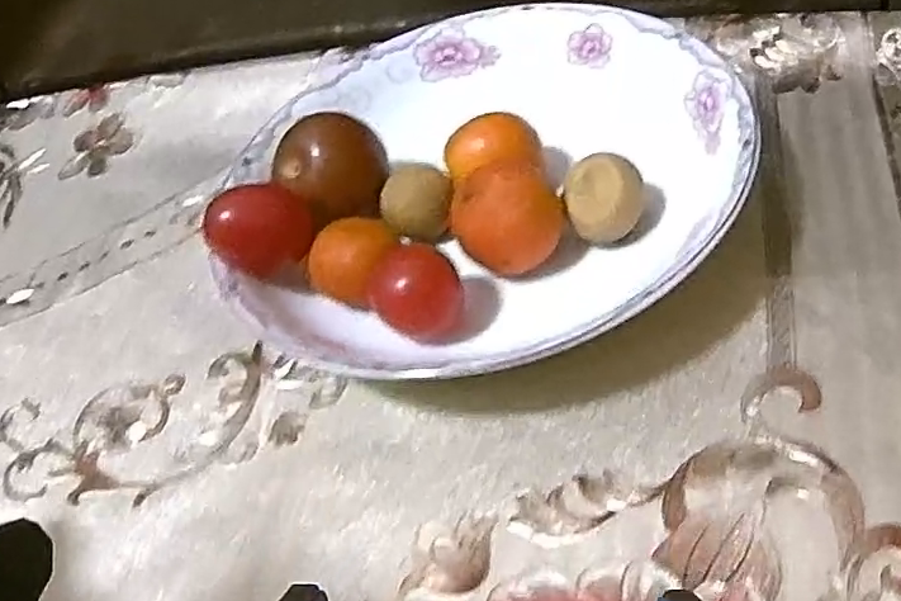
- If someone slid the orange fruit seen at 507,216 over to the floral plate seen at 606,79, would it travel up or down in the frame?
- Up.
- With the gripper camera view in mind, would the orange fruit seen at 507,216 be wider than 0.01 metres?
- Yep.
- Centring the floral plate seen at 606,79 horizontally in the frame: does it need to travel right or left?
- Left.
